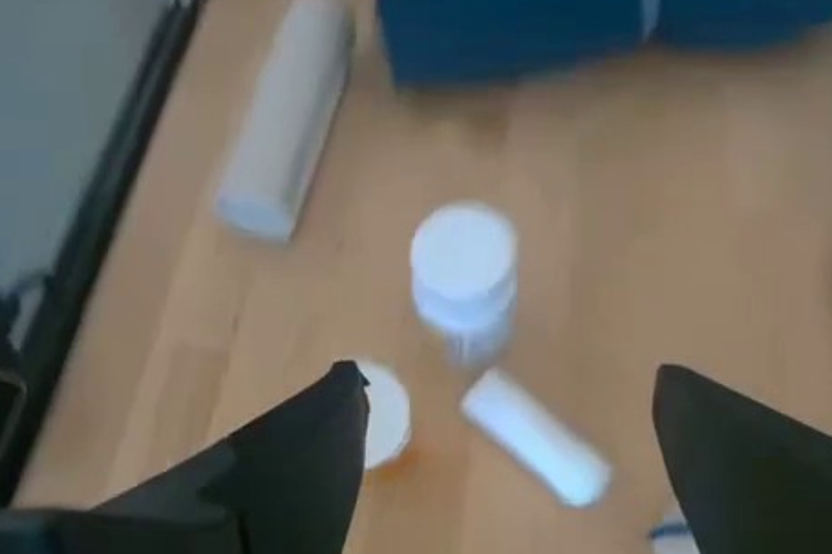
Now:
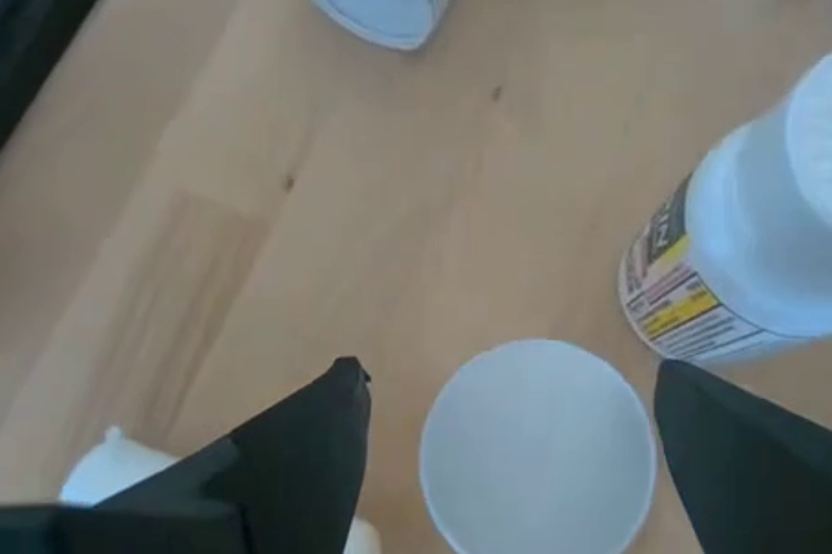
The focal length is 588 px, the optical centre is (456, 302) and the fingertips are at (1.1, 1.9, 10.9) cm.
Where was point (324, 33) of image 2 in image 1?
[239, 243]
